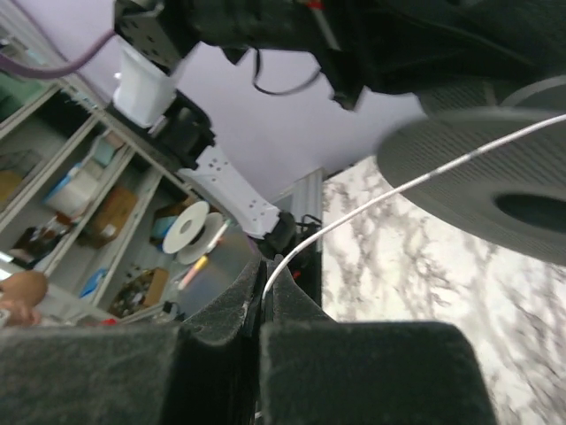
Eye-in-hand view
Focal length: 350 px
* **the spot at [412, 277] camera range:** 0.55 m
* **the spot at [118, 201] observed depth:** 2.55 m
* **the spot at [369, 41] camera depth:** 0.18 m
